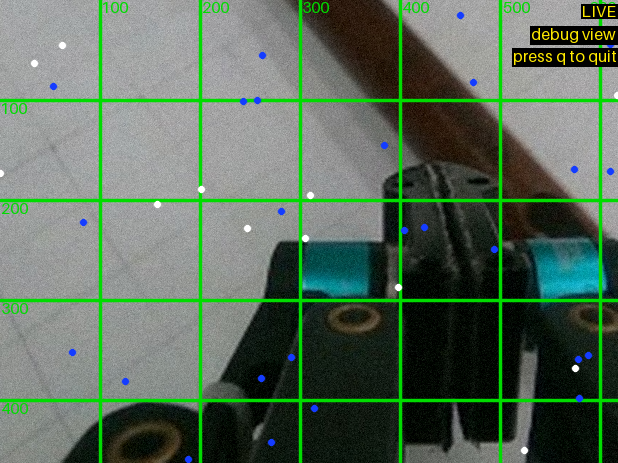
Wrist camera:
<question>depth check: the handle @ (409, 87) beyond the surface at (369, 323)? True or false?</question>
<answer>true</answer>
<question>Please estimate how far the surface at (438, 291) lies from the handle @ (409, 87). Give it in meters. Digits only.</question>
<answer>0.074</answer>
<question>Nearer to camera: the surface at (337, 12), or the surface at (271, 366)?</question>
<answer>surface at (271, 366)</answer>
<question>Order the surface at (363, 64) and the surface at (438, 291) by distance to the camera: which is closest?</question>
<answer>surface at (438, 291)</answer>
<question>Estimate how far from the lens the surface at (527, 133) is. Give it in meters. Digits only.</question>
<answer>0.137</answer>
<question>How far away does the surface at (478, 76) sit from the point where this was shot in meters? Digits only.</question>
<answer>0.146</answer>
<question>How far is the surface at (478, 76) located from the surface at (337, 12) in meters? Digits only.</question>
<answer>0.037</answer>
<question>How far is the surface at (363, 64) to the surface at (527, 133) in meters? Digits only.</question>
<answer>0.040</answer>
